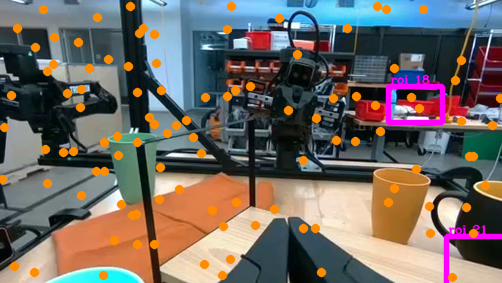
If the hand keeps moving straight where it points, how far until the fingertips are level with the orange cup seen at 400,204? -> 30.6 centimeters
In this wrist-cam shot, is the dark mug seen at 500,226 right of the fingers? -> yes
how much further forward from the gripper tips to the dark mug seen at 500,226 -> 23.3 centimeters
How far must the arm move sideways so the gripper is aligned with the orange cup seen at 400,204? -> 19.5 centimeters right
